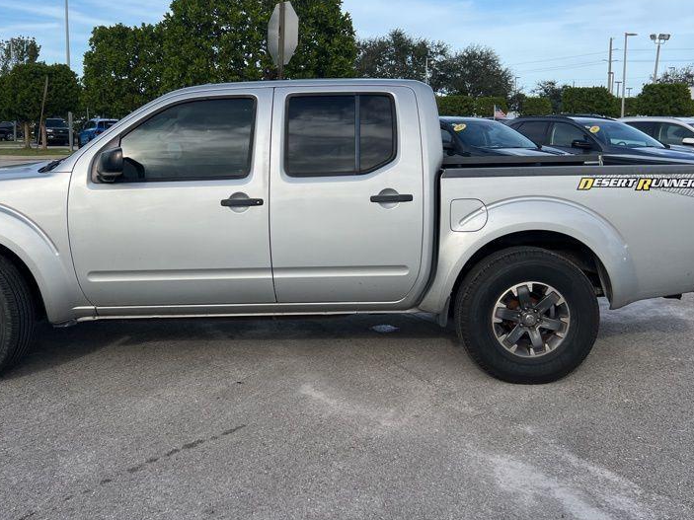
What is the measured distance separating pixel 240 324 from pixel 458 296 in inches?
81.2

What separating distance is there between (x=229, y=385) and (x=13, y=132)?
213 ft

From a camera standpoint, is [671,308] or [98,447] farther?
[671,308]

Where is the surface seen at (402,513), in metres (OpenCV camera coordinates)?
(0.23, 1.07, 3.33)

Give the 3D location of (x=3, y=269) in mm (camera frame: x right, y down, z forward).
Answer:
(-2123, 64, 4595)

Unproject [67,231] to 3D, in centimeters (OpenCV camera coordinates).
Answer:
(-173, -18, 463)

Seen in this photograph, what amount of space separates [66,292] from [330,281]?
166cm

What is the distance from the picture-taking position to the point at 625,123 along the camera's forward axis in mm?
14898

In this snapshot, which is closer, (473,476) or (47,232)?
(473,476)

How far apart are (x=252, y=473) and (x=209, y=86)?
2.52 meters

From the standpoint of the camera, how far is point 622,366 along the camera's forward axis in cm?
535

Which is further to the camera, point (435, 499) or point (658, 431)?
point (658, 431)

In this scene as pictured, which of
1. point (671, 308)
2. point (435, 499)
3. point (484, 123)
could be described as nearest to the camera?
point (435, 499)

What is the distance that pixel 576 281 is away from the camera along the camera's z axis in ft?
15.6

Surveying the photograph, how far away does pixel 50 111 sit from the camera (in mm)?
37845

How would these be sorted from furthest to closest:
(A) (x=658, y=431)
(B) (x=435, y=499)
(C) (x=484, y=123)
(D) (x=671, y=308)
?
(C) (x=484, y=123) → (D) (x=671, y=308) → (A) (x=658, y=431) → (B) (x=435, y=499)

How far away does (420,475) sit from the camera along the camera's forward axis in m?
3.67

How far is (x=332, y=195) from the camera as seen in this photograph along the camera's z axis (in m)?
4.69

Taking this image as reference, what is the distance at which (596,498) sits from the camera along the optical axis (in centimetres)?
352

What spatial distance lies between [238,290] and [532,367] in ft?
6.14

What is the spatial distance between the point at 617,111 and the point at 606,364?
49.6 meters

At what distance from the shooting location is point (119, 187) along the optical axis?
461 centimetres

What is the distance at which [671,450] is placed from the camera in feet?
13.2
